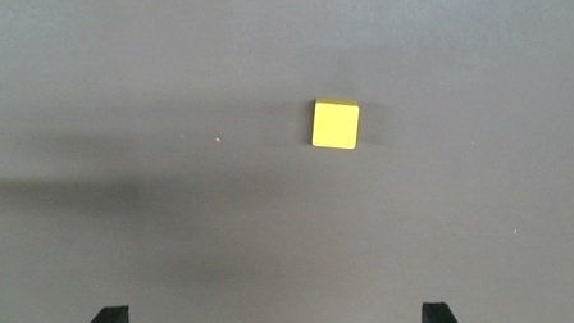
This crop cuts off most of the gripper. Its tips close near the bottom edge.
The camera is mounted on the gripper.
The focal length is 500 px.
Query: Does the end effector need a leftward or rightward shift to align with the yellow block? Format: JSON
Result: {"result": "right"}
